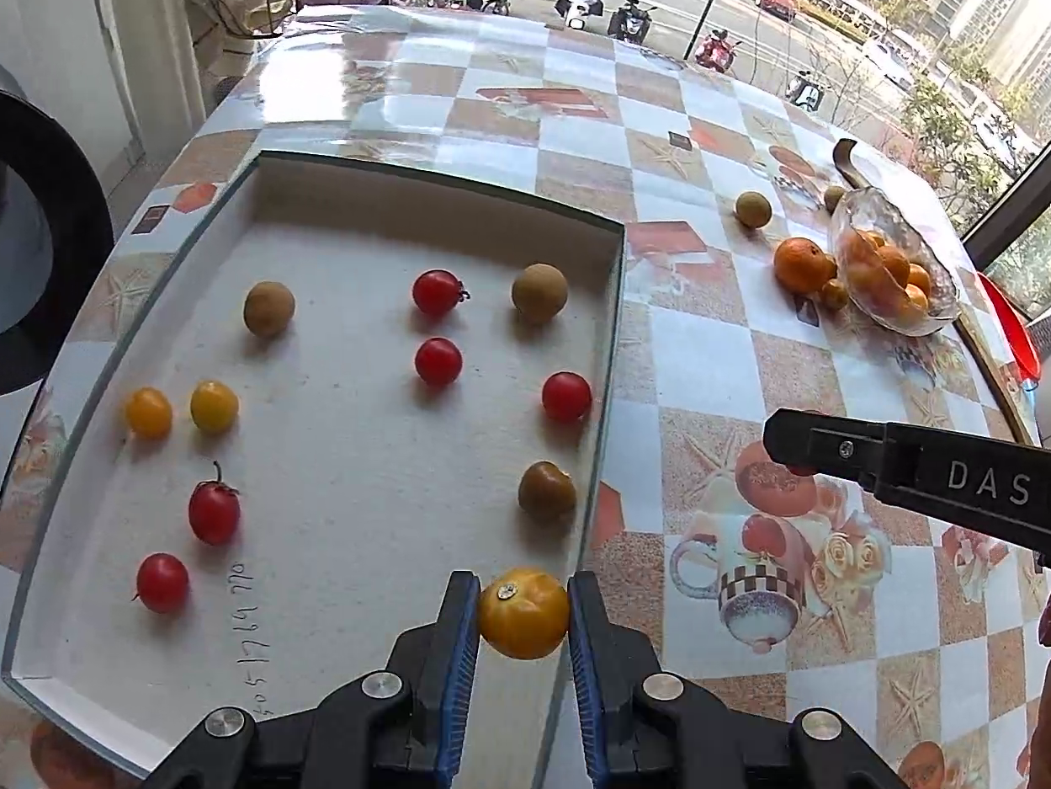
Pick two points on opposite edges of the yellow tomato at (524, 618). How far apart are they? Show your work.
Actual size ≈ 2.2 cm
Edge pixels: (524, 567), (524, 659)
Apparent size = 659 − 567 = 92 px
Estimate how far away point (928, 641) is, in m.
0.223
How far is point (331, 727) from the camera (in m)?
0.065
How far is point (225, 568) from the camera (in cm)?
17.6
